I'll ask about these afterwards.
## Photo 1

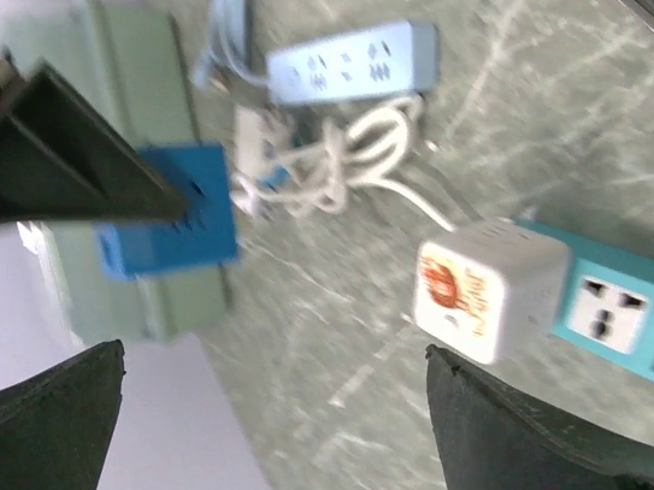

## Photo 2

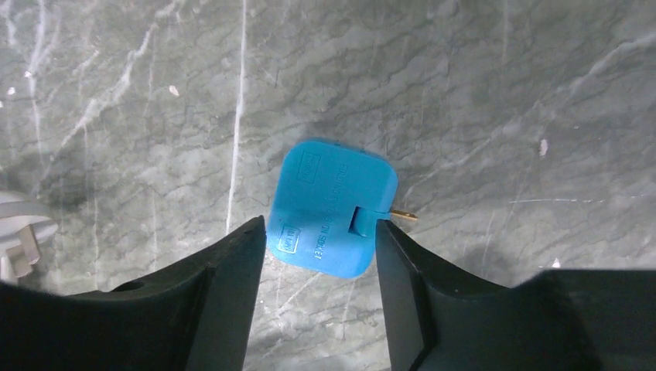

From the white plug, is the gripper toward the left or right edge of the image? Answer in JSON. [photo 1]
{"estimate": "left"}
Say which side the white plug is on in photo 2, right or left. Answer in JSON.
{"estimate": "left"}
